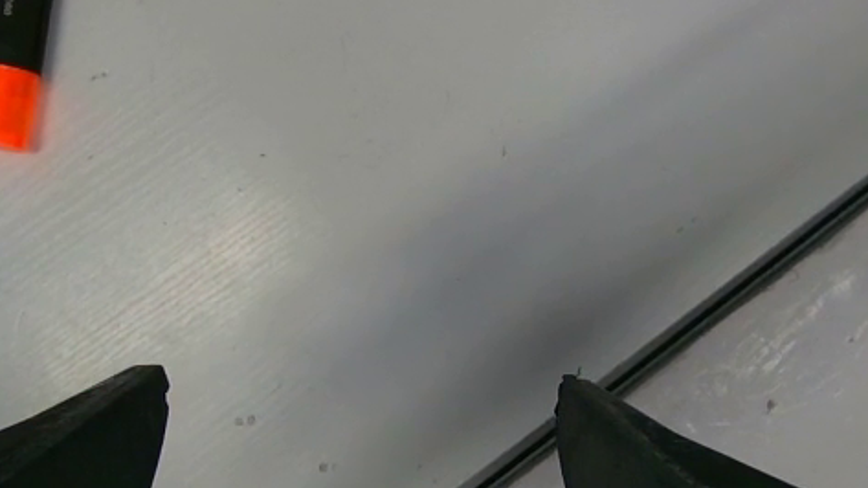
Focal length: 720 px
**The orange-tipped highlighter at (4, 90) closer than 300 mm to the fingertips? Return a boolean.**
True

